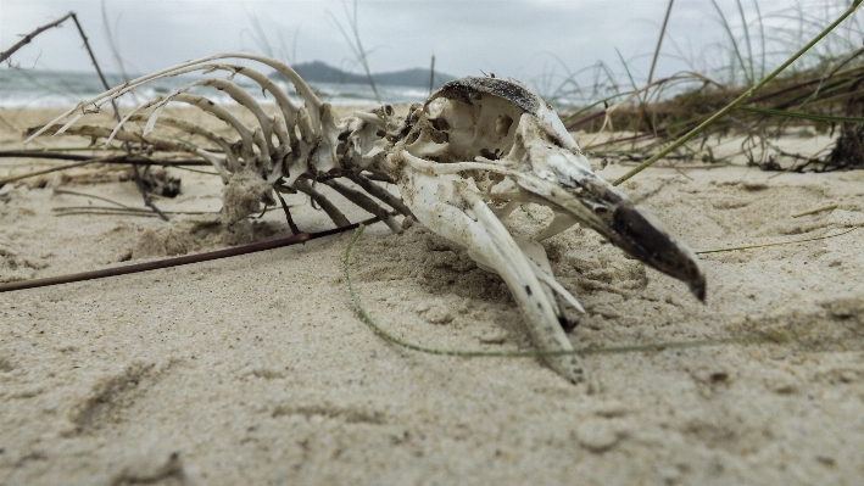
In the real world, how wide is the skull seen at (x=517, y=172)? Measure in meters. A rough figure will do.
0.04
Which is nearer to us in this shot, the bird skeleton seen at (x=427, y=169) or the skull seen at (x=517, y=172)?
skull
